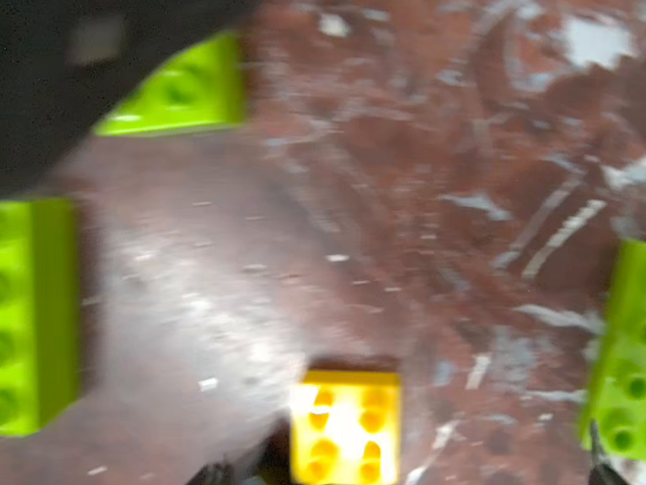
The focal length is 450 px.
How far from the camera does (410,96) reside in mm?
133

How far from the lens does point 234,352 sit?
15.8 cm

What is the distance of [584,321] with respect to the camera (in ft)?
0.444

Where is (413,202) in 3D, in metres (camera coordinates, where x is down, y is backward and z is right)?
(-0.012, -0.138, 0.029)

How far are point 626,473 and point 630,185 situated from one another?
0.305 feet

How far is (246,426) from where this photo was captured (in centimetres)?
16.2

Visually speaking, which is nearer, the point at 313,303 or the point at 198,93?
the point at 198,93

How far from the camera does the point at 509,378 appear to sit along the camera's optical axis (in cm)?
14.3

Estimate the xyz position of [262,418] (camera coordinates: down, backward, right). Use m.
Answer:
(0.055, -0.160, -0.019)

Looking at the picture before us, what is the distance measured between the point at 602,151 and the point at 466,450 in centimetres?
10.2

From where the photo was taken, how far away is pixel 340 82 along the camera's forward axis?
0.136 metres

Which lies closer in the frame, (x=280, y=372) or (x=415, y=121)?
(x=415, y=121)

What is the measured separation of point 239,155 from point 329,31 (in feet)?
0.146

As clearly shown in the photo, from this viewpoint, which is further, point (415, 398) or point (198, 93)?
point (415, 398)

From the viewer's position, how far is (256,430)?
6.36 inches

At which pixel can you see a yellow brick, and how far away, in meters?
[345,428], 0.145 meters

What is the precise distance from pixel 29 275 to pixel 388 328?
0.104 meters

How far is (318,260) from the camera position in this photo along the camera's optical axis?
147mm
